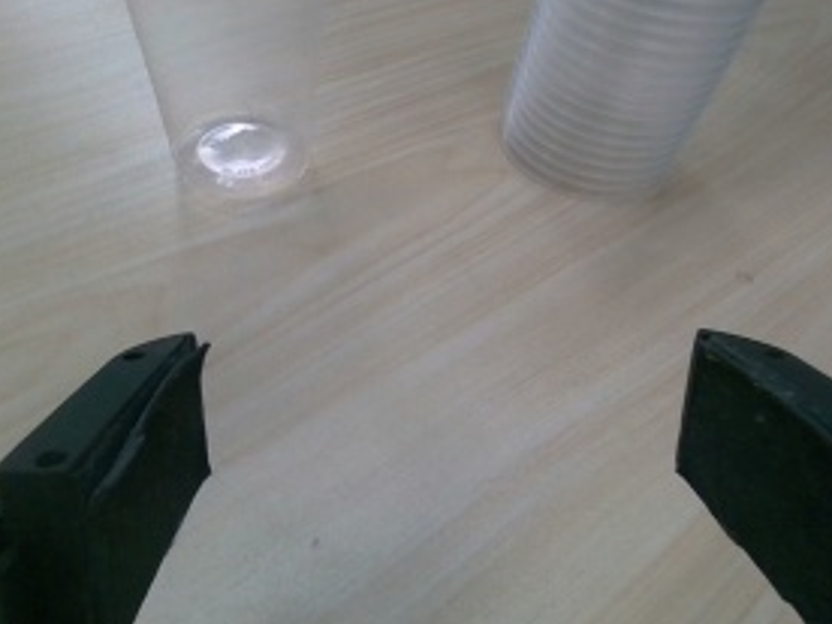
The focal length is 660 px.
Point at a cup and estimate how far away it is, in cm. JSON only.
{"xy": [227, 19], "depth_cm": 17.6}
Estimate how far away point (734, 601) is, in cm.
16.3
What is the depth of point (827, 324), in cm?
22.1
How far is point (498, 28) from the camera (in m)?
0.32
